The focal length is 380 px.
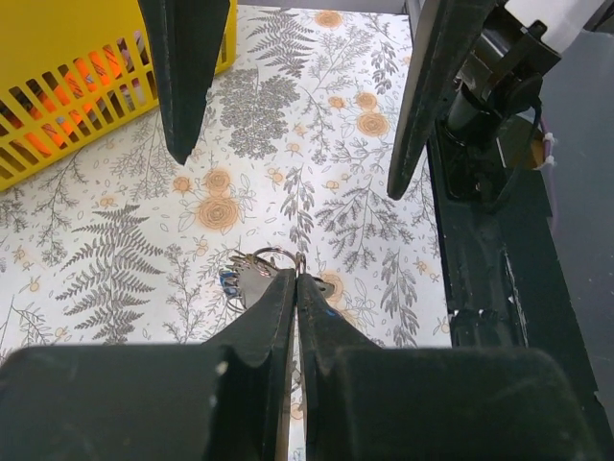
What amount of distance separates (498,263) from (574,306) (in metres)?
0.080

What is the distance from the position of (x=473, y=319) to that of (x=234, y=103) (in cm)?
37.1

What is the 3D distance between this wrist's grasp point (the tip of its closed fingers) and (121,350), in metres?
0.117

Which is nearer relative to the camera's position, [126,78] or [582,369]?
[582,369]

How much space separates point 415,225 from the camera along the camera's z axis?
0.402 meters

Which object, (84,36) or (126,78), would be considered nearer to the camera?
(84,36)

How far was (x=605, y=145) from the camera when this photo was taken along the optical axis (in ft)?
1.525

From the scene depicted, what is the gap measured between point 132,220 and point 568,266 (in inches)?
18.03

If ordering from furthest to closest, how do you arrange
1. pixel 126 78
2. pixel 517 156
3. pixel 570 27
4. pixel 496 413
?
pixel 517 156 → pixel 126 78 → pixel 570 27 → pixel 496 413

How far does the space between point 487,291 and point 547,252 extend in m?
0.086

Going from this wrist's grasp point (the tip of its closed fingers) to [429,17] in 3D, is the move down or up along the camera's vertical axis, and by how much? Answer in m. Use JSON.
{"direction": "up", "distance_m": 0.080}

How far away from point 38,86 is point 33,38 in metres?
0.050

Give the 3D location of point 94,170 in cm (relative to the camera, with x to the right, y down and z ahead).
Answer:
(-23.2, -7.2, 42.2)

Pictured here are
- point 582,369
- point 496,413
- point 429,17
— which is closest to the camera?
point 496,413

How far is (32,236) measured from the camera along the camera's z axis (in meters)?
0.382

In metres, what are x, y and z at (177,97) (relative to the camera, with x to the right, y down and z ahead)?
(-0.039, -0.043, 0.119)

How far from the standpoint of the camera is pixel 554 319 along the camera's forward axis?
0.358 meters

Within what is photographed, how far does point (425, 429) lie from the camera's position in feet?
0.096

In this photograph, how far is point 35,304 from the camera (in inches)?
13.76

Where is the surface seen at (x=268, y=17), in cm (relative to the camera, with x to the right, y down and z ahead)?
(-4.7, -32.4, 56.1)

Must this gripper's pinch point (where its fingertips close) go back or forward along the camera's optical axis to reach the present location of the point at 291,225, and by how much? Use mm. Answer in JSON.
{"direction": "forward", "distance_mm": 248}

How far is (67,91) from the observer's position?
362 millimetres

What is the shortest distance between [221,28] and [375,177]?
31.1 centimetres

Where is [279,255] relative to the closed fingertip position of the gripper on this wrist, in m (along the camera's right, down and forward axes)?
(-0.019, 0.004, 0.231)

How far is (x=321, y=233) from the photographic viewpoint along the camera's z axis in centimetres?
39.4

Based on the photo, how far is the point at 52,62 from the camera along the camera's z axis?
0.332m

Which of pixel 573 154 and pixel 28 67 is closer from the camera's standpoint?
pixel 28 67
